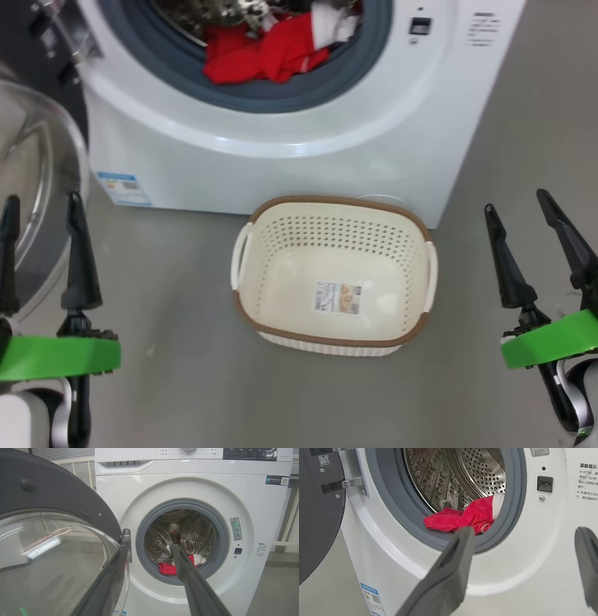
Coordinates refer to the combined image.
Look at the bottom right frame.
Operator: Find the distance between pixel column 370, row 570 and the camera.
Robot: 695 millimetres
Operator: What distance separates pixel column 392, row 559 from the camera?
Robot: 613 millimetres
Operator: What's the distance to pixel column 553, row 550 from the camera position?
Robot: 352 millimetres
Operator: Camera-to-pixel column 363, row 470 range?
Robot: 569 millimetres
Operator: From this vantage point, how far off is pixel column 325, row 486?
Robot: 544 millimetres
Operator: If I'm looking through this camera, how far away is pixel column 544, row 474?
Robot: 330 millimetres
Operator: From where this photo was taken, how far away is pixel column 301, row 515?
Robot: 533 millimetres
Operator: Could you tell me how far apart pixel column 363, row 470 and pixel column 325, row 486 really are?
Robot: 74 millimetres
